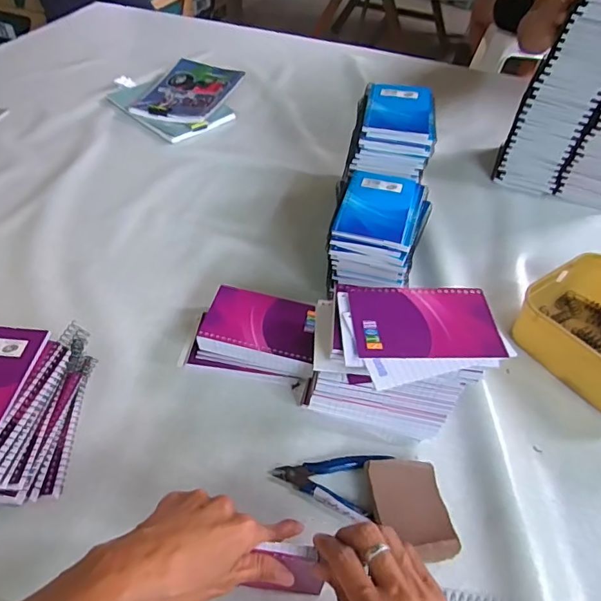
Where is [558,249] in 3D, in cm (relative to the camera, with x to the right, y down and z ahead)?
(38.3, -7.6, 73.3)

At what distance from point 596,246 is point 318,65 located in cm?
75.5

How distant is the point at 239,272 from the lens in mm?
660

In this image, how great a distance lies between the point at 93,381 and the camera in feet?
1.682

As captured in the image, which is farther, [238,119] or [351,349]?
[238,119]

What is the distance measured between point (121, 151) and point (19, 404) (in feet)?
1.843

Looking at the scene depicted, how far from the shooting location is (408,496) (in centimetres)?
43.7

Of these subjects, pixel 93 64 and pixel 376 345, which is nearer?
pixel 376 345

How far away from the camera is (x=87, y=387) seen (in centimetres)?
50.7

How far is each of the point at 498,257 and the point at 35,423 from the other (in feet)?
2.051

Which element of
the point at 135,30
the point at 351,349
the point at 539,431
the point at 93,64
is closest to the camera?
the point at 351,349

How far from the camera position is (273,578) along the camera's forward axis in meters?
0.339

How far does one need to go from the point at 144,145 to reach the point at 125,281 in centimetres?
34.0

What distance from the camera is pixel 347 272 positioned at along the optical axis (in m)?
0.596

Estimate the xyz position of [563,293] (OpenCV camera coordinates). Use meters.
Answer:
(0.351, -0.009, 0.657)

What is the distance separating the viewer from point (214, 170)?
2.693 ft

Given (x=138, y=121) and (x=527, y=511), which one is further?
(x=138, y=121)

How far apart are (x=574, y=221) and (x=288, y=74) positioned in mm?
687

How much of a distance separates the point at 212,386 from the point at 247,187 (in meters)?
0.393

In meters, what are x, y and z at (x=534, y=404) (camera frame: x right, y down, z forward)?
(0.259, 0.115, 0.542)

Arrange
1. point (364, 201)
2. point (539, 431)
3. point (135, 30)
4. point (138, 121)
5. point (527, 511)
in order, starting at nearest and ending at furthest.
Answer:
1. point (527, 511)
2. point (539, 431)
3. point (364, 201)
4. point (138, 121)
5. point (135, 30)

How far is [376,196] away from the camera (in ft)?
1.973

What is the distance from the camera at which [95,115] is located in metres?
0.901
